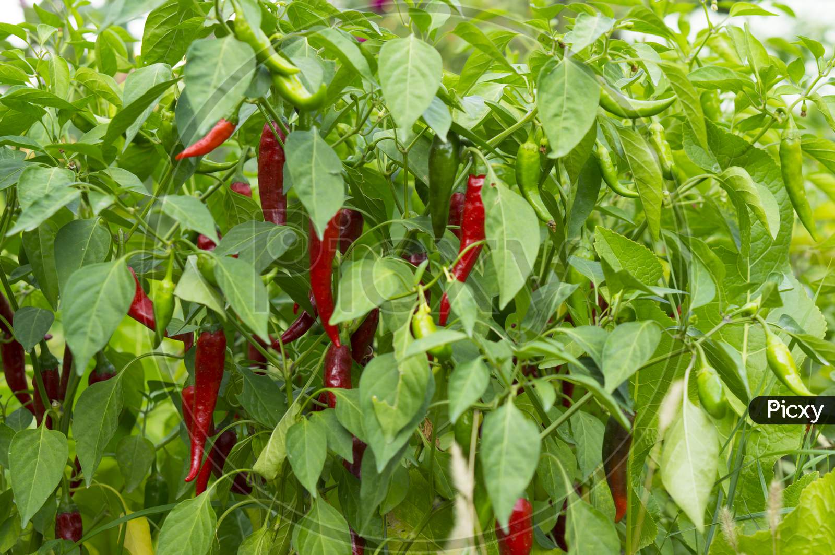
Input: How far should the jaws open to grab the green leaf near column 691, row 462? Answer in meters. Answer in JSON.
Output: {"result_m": 0.034}
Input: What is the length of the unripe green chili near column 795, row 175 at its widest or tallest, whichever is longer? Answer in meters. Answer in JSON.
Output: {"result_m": 0.091}
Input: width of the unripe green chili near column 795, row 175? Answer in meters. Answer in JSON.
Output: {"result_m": 0.014}
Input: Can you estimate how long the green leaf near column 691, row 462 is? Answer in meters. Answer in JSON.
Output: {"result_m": 0.078}
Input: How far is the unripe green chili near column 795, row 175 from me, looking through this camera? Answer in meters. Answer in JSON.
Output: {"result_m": 0.815}
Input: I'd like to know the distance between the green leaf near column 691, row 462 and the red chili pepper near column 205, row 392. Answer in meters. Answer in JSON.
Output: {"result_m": 0.325}
